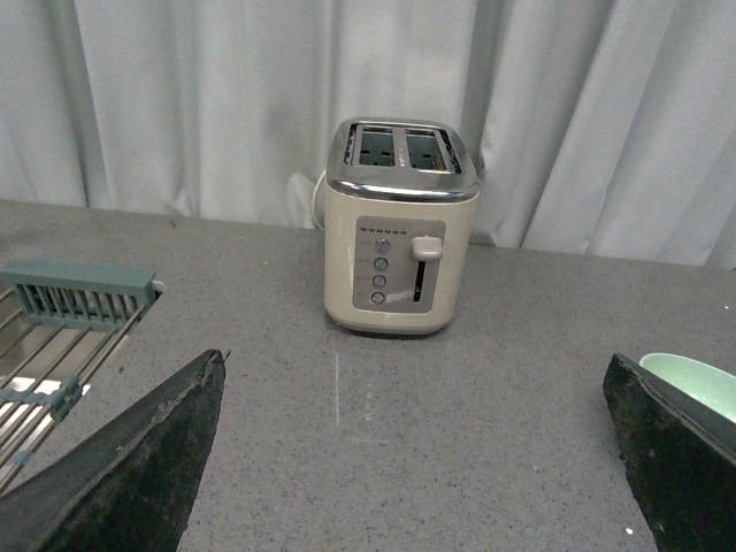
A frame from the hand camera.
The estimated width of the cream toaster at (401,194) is fourteen centimetres.
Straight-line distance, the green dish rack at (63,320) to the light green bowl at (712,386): seventy-six centimetres.
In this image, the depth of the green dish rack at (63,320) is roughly sixty-one centimetres.
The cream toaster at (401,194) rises nineteen centimetres from the work surface.
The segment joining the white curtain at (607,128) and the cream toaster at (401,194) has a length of thirty-six centimetres.
